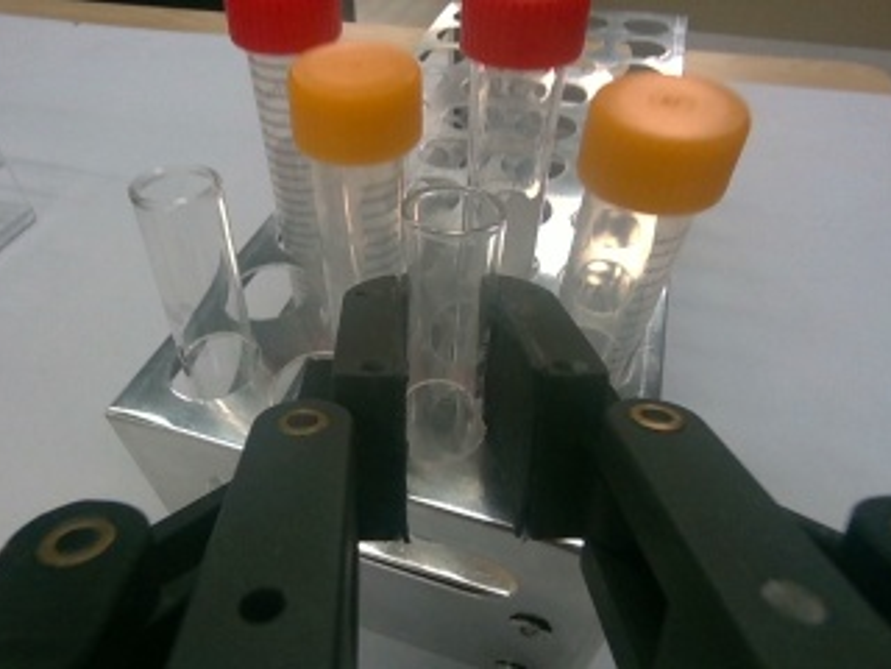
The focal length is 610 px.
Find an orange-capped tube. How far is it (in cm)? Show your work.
Position in the image: (355, 76)
Opposite edges: (349, 41), (375, 274)
Size in pixels = √((375 − 349)² + (274 − 41)²) = 234 px
True size ≈ 3.7 cm
Depth = focal length × true size ÷ size in pixels = 610 × 3.7 ÷ 234 = 9.6 cm
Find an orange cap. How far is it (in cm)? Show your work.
Position in the image: (664, 132)
Opposite edges: (586, 129), (737, 157)
Size in pixels = √((737 − 586)² + (157 − 129)²) = 154 px
True size ≈ 1.9 cm
Depth = focal length × true size ÷ size in pixels = 610 × 1.9 ÷ 154 = 7.5 cm
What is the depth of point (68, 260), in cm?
27.0
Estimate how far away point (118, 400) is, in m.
0.120
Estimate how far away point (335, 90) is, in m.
0.087
